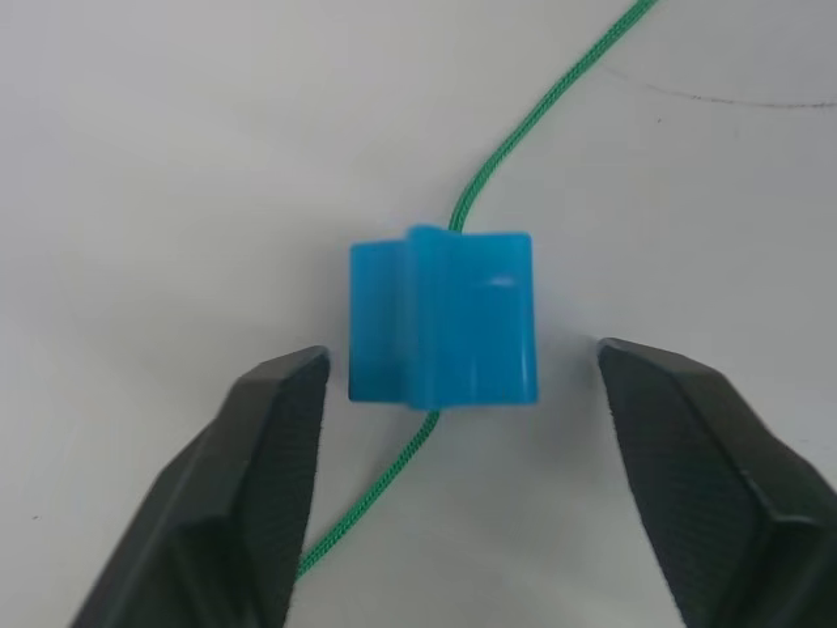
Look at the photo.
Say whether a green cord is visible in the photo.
Yes, it is.
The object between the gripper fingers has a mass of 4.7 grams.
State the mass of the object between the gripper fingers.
4.7 grams
Quick check: width of the light blue block @ <445, 317> in cm? Number only.
3.3
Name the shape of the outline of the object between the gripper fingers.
Roughly square
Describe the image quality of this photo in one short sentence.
The photo is evenly lit but slightly soft, with the gripper fingers looking blurry.
